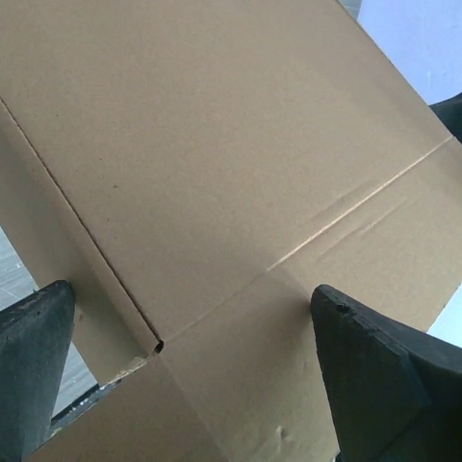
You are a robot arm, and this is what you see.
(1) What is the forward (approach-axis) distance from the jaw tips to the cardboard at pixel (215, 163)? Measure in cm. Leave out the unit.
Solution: 4.4
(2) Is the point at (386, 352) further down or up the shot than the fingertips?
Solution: down
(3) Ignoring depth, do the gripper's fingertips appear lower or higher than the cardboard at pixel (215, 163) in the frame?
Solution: lower
